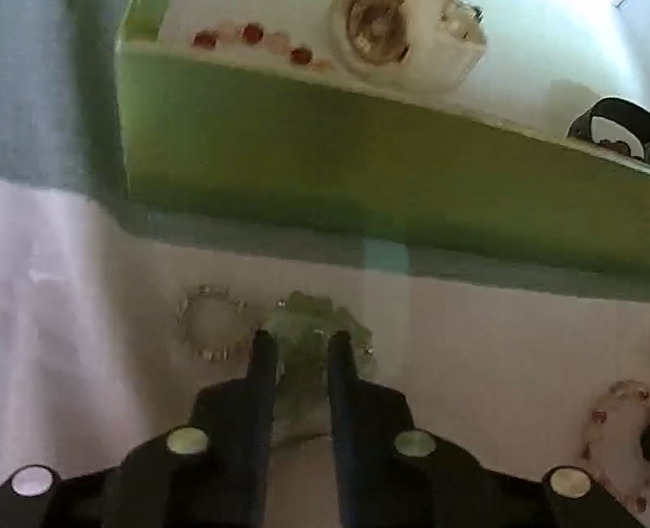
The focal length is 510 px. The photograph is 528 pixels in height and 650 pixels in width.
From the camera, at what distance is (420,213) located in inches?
5.66

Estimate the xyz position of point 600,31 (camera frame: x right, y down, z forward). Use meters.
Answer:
(0.176, -0.142, 0.260)

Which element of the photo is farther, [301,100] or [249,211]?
[249,211]

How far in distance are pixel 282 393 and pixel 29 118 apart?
0.118 metres

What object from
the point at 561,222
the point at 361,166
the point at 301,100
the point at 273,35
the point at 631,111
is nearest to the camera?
the point at 301,100

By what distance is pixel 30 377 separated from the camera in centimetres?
12.0

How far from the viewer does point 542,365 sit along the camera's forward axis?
0.170 m

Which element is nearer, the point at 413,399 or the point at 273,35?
the point at 413,399

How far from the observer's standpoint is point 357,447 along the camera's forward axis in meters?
0.084

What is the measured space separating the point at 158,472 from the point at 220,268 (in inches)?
3.21

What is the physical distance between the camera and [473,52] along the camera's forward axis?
170 millimetres

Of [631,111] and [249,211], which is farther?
[631,111]

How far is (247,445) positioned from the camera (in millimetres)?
82

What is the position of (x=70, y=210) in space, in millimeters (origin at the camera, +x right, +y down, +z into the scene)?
(-72, -14, 131)

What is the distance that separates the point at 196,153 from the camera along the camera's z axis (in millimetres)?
115

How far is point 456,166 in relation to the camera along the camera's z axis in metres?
0.117

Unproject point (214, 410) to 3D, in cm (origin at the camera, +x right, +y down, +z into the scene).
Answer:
(-2.1, 2.8, 9.1)

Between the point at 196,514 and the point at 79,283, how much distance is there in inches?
3.36

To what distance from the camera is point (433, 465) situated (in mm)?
77

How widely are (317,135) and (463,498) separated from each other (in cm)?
7.7

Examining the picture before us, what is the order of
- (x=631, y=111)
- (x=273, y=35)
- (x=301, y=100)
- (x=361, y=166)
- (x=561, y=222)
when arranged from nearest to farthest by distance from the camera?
(x=301, y=100), (x=361, y=166), (x=561, y=222), (x=273, y=35), (x=631, y=111)

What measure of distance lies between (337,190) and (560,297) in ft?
0.351

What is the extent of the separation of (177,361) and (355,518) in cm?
7.9
